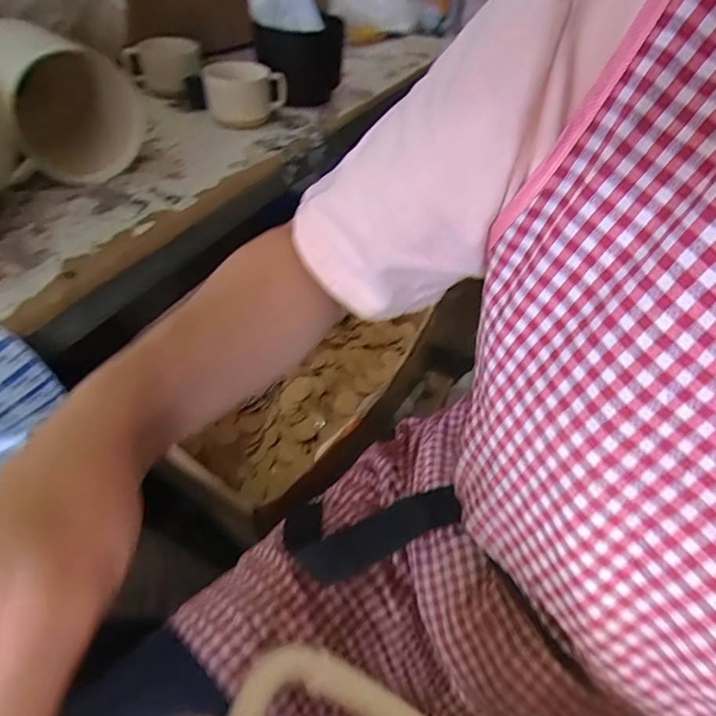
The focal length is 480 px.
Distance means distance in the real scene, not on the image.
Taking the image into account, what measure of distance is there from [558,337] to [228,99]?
63.3cm

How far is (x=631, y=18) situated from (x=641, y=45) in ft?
0.035

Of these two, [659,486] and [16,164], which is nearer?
[659,486]

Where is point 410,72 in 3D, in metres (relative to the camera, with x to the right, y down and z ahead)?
(0.106, -0.574, 0.961)

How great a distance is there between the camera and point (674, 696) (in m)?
0.213

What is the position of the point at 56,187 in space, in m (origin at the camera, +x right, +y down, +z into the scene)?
(-0.337, -0.190, 0.533)

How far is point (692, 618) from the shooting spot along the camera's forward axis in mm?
190

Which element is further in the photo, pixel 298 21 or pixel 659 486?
pixel 298 21

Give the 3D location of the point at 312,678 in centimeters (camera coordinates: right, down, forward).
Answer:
(-1.9, 13.5, 20.2)

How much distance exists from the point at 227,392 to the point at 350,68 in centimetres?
76.7

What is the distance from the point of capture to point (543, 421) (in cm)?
21.2

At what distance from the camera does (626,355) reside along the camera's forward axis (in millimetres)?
181

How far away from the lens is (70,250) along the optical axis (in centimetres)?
47.3

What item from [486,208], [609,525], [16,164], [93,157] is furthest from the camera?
[93,157]

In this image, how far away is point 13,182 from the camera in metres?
0.531

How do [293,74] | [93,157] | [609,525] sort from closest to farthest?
[609,525] < [293,74] < [93,157]

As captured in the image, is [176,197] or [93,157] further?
[93,157]

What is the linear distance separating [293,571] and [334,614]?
43mm

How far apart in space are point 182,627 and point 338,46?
81.8 cm

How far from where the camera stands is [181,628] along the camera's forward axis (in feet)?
1.060

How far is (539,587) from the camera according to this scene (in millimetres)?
244

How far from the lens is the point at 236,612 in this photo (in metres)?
0.326

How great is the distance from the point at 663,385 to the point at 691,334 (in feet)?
0.066
